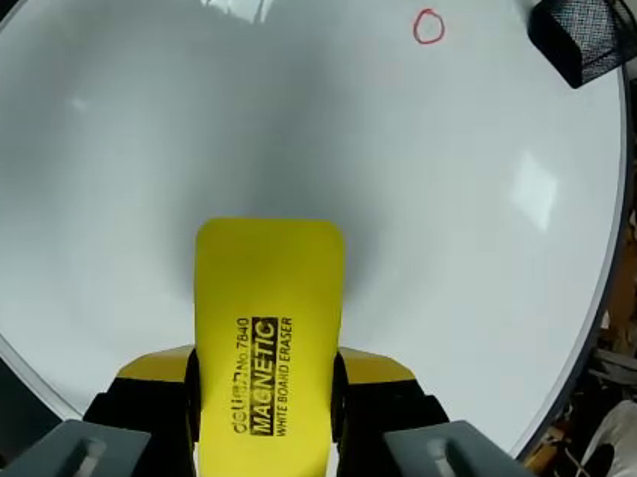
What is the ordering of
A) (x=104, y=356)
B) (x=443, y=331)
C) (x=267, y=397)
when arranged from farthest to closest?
(x=443, y=331), (x=104, y=356), (x=267, y=397)

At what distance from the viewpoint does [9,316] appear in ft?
0.421

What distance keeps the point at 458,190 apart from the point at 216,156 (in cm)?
13.9

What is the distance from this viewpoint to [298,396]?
0.094 m

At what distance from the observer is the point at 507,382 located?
18.4 centimetres

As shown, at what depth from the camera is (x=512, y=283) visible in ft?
0.602

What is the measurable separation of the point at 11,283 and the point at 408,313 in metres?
0.245

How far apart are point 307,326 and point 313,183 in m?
0.086

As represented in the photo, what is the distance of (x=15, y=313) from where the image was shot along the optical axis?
130mm

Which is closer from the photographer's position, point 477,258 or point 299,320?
point 299,320

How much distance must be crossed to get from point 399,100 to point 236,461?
193mm

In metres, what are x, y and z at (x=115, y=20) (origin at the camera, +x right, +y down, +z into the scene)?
(-0.130, -0.146, 0.142)

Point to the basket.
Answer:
(589, 24)

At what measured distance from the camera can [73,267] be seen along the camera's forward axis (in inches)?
5.48

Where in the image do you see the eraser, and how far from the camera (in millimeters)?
(270,343), 94 millimeters

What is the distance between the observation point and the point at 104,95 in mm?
143

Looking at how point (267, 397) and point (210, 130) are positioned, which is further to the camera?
point (210, 130)

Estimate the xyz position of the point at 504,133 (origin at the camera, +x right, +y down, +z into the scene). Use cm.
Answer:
(13.2, -6.8, 18.5)

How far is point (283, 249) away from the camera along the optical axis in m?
0.097
